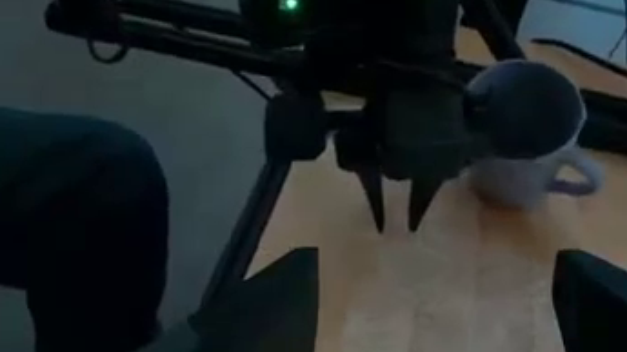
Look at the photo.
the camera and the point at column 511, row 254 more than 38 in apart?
No.
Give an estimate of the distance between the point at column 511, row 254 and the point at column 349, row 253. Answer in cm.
13.2 cm.
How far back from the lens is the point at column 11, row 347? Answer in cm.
108.8 cm.
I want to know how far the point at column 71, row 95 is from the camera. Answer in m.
1.759 m.
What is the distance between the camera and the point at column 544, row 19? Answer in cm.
212.0 cm.
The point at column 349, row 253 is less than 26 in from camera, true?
Yes.
